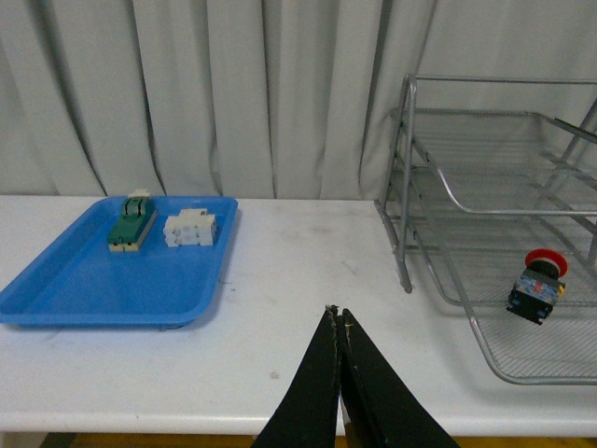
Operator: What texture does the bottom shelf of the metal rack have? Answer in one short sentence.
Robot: It has a fine mesh texture.
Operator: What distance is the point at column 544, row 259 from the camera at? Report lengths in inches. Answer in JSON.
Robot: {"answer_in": 14.6}
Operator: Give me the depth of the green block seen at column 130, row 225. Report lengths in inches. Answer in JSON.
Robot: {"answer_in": 24.0}
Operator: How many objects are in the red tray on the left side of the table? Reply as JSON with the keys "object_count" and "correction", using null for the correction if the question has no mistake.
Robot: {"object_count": 2, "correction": "The tray is blue, not red."}
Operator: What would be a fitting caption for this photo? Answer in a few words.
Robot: Gripper facing a tray and rack
